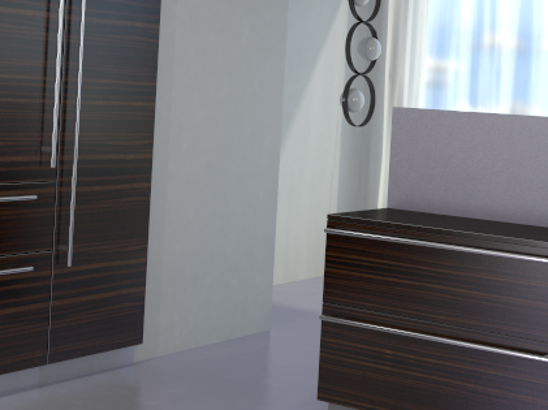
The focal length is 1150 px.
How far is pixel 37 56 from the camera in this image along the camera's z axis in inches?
192

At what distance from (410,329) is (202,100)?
75.3 inches

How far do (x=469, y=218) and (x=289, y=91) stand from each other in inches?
129

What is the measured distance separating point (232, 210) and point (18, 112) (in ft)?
5.28

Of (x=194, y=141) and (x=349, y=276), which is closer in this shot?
(x=349, y=276)

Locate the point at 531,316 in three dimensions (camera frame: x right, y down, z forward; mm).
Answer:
(940, 407, 4201)

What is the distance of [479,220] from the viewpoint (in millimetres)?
4764

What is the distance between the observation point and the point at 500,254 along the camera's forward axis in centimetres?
421

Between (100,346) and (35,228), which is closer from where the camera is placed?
(35,228)

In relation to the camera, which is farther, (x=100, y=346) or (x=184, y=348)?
(x=184, y=348)

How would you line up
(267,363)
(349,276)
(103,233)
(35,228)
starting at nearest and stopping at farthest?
(349,276) → (35,228) → (103,233) → (267,363)

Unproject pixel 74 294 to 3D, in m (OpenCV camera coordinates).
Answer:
(-0.88, 0.39, 5.22)

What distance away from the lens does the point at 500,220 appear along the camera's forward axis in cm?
477

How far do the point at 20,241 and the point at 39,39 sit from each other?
85 cm

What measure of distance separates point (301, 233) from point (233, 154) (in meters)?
2.19

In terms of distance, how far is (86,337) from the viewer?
17.4 feet

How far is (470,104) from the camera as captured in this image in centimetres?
803

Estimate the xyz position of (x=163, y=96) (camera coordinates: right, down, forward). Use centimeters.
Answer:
(-54, -53, 563)

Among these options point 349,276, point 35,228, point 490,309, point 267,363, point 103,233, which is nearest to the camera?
point 490,309

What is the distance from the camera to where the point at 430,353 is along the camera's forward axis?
176 inches

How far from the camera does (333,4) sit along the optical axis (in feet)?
27.1

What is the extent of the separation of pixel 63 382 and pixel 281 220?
2.99m

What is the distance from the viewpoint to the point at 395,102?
27.6ft
